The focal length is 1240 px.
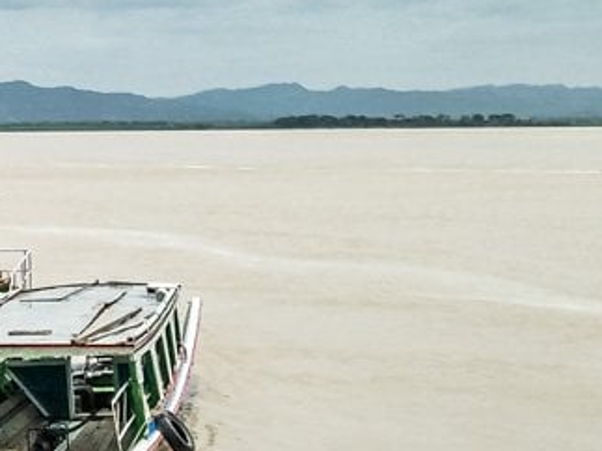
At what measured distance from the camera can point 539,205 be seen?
55.2 m

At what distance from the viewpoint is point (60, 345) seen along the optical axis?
12.8 m

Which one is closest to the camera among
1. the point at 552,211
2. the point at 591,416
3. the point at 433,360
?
the point at 591,416

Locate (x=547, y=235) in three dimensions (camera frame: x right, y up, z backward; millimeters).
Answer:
(8134, -338, -42725)

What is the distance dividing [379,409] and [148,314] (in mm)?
5052

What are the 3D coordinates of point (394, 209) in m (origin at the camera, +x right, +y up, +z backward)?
(3.86, 0.67, -53.14)

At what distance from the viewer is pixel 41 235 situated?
4159cm

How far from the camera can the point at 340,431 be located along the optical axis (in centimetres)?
1818

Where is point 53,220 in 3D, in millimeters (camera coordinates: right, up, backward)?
(-9578, 164, -47065)

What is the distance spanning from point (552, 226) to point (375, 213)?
8.06 metres

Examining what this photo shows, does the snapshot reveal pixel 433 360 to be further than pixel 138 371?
Yes

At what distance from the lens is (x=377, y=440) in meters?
17.7

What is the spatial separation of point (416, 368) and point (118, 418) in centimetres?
939

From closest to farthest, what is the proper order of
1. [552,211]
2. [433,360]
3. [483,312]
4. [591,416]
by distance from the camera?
1. [591,416]
2. [433,360]
3. [483,312]
4. [552,211]

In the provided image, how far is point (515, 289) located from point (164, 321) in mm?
16623

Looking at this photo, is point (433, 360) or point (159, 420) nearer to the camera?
point (159, 420)

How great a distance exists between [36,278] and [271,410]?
13964 millimetres

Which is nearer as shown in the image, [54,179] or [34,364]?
[34,364]

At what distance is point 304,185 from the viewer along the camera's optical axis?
6982cm

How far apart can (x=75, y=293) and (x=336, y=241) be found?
2364 centimetres

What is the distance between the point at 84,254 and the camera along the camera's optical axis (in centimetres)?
3651

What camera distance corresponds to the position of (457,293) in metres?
30.2

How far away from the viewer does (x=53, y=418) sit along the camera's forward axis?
14352 millimetres
